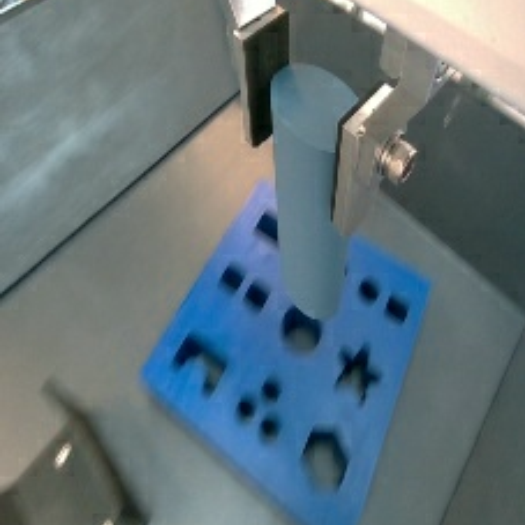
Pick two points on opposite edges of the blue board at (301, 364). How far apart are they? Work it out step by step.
Physical size: about 22.9 cm
Opposite edges: (188, 294), (389, 418)
Size in the image = sqrt((389 - 188)^2 + (418 - 294)^2) = 236 px
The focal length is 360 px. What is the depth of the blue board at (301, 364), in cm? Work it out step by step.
Depth = focal length * physical size / size in the image = 360 * 22.9 / 236 = 34.9 cm
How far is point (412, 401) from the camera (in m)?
0.40
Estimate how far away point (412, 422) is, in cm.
39.1
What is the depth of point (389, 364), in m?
0.37
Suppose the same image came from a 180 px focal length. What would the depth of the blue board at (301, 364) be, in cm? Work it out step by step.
Depth = focal length * physical size / size in the image = 180 * 22.9 / 236 = 17.5 cm
